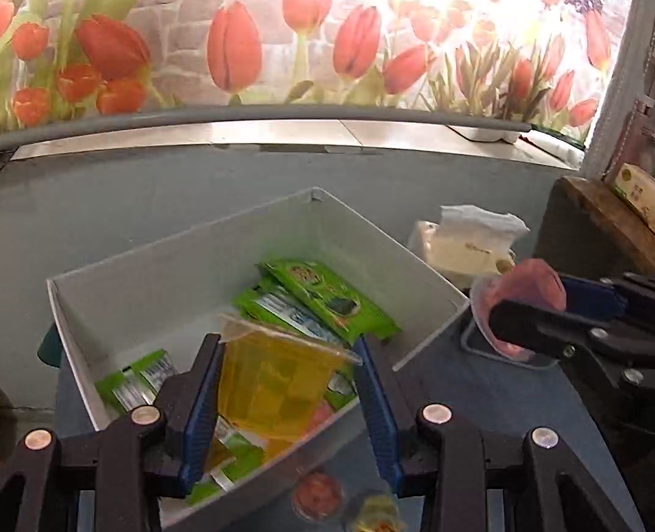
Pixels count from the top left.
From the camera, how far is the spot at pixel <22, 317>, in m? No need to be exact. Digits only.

0.49

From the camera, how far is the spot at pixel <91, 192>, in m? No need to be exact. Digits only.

0.40

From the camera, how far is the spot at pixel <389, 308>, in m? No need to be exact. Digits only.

0.38

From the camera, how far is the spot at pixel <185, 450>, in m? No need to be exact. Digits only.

0.07

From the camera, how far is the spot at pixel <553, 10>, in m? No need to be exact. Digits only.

0.42

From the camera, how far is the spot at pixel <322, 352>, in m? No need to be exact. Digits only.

0.11

